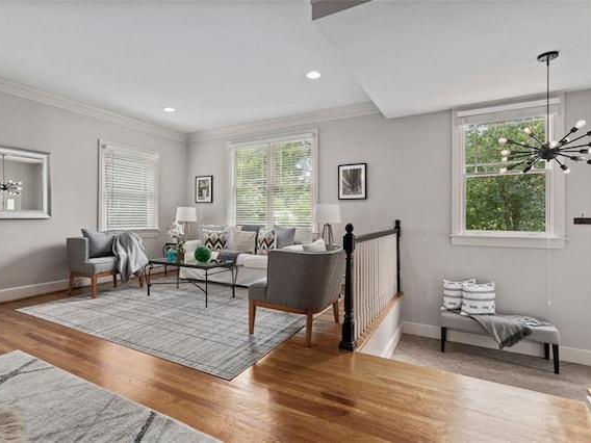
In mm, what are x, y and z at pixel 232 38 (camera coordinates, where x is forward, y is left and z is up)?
(2962, 595, 1719)

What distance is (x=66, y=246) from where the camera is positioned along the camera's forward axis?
15.0 feet

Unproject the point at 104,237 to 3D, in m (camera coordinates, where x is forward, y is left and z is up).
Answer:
(4.59, 2.82, -0.24)

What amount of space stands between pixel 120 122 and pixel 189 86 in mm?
1956

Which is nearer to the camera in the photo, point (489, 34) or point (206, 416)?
point (206, 416)

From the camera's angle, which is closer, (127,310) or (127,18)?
(127,18)

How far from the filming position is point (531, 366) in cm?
346

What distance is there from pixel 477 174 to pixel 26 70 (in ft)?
18.4

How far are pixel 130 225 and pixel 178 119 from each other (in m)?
2.06

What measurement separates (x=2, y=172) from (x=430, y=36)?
5082 millimetres

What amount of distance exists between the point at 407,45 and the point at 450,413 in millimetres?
2595

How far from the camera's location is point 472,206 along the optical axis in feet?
13.5

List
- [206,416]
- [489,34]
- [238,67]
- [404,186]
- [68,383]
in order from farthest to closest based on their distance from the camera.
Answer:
[404,186]
[238,67]
[489,34]
[68,383]
[206,416]

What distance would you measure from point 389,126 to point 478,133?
111cm

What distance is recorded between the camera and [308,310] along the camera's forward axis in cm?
266

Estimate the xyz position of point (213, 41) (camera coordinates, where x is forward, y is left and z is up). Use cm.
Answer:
(300, 78, 172)

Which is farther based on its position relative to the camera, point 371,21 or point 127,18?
point 127,18

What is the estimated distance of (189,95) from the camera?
4.39 meters

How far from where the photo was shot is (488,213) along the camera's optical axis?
4040 mm

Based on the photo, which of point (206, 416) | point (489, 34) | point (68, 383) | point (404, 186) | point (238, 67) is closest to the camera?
point (206, 416)

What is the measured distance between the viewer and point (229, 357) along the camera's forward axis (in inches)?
95.8

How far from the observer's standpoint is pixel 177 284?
489cm

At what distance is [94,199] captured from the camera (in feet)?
16.2
